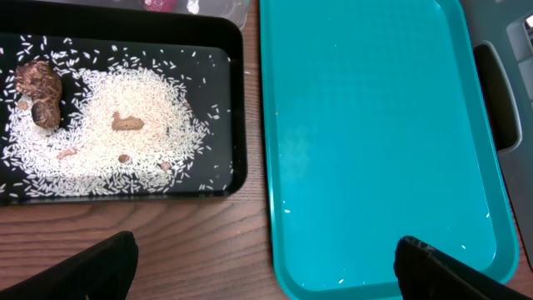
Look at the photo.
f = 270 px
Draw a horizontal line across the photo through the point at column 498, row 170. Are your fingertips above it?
No.
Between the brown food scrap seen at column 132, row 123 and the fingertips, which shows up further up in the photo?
In the photo, the brown food scrap seen at column 132, row 123 appears further up.
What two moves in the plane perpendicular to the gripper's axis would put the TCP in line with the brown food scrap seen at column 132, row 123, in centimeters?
It's 13.5 centimeters to the left and 2.2 centimeters down.
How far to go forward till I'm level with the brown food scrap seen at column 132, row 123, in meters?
Estimated 0.184 meters.
